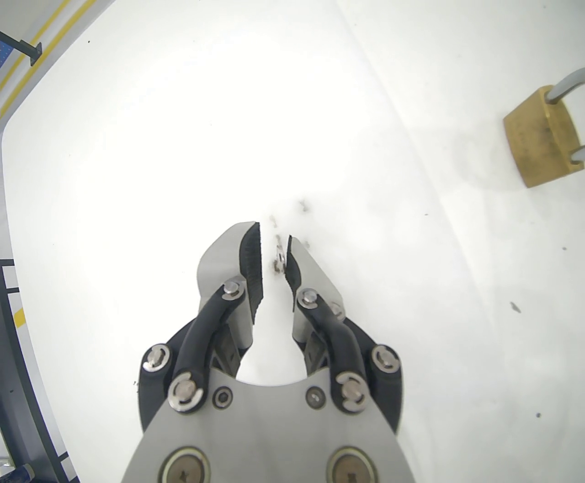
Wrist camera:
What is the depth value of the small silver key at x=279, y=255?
The camera is 156 millimetres from the small silver key at x=279, y=255.

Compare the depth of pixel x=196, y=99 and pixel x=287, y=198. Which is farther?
Pixel x=196, y=99 is more distant.

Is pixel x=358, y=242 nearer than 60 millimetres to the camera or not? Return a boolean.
false

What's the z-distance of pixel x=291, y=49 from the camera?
158 millimetres or so.

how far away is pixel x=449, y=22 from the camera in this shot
Estimated at 128 millimetres.

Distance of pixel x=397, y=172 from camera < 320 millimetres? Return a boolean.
true

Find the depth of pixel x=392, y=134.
About 137 millimetres.

